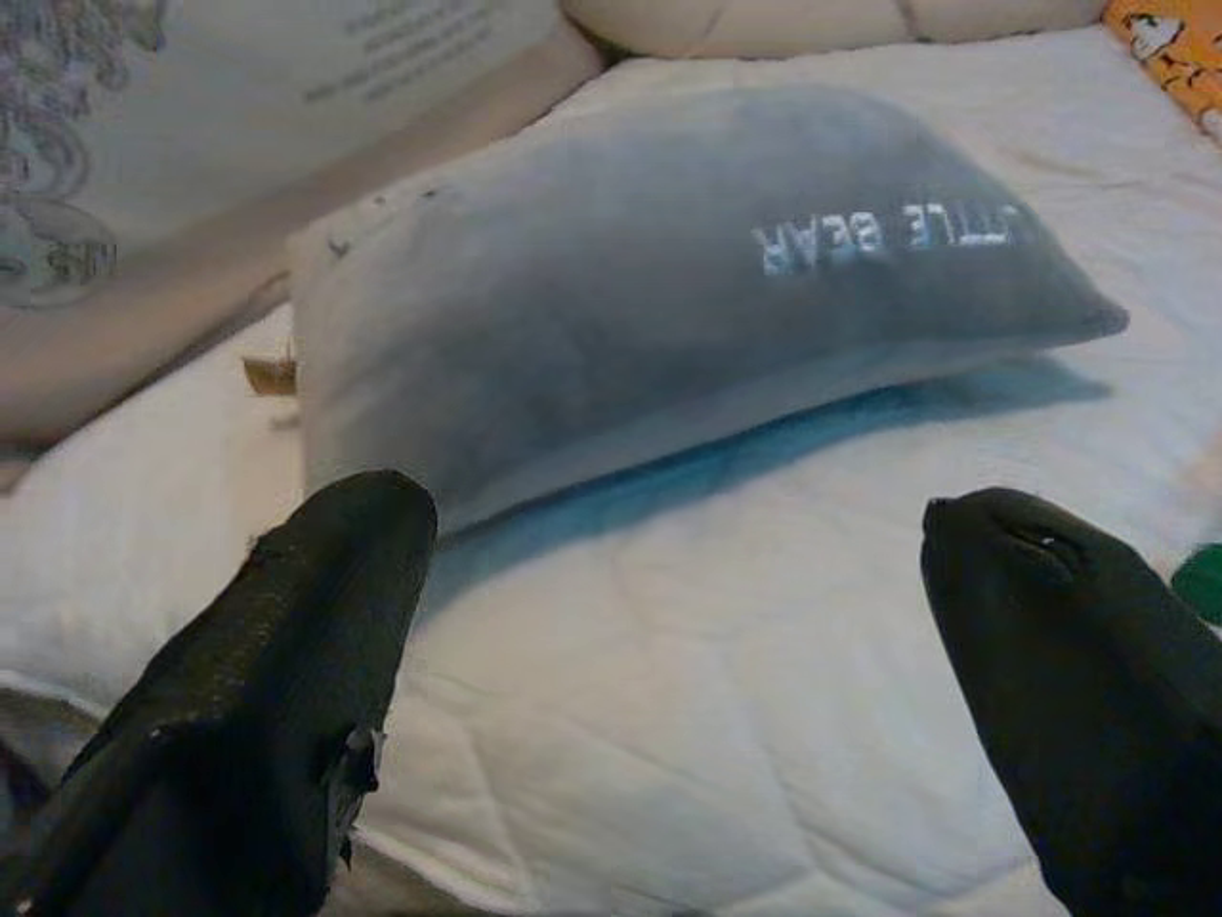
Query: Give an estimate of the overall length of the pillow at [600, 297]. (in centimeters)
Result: 35 cm
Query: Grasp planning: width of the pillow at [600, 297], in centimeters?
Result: 18 cm
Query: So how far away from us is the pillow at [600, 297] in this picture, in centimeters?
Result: 34 cm
